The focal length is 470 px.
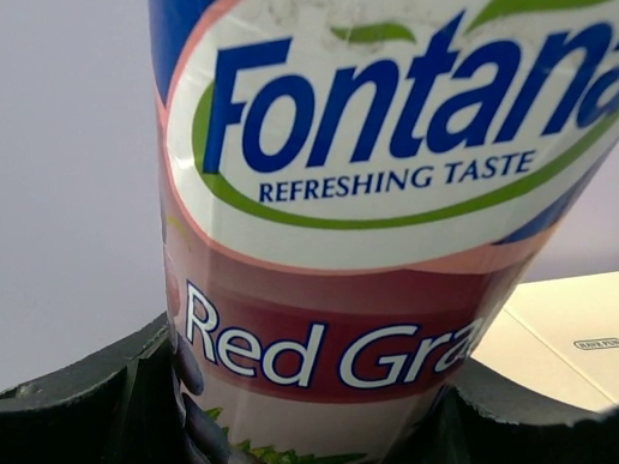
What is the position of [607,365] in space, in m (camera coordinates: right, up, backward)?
(0.199, -0.089, -0.303)

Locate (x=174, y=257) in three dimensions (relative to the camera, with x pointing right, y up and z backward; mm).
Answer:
(-20, -4, -69)

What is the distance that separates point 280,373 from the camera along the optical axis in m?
0.069

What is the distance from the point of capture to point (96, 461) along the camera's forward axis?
69mm

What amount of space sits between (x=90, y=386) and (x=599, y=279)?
0.446m

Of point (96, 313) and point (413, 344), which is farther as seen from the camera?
point (96, 313)

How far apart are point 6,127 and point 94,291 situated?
0.421 ft

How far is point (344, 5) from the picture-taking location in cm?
4.4

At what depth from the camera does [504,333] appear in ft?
1.092

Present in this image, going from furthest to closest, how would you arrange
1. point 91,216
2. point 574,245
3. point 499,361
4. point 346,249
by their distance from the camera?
point 574,245 > point 91,216 > point 499,361 > point 346,249

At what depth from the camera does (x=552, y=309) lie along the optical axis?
1.205ft

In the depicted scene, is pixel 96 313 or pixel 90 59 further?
pixel 96 313

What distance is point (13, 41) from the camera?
0.293 metres

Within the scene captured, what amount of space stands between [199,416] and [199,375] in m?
0.012

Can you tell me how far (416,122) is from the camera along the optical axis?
0.048 metres

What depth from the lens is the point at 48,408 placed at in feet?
0.201

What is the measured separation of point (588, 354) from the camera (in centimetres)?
31.4

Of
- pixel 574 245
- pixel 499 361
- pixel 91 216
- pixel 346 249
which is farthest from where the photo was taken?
pixel 574 245

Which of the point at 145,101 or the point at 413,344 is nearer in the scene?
the point at 413,344

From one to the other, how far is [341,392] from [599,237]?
459mm

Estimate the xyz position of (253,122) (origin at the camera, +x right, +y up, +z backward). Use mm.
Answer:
(-6, 12, -51)

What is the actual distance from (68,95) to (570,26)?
1.077 ft

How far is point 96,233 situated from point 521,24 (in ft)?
1.147
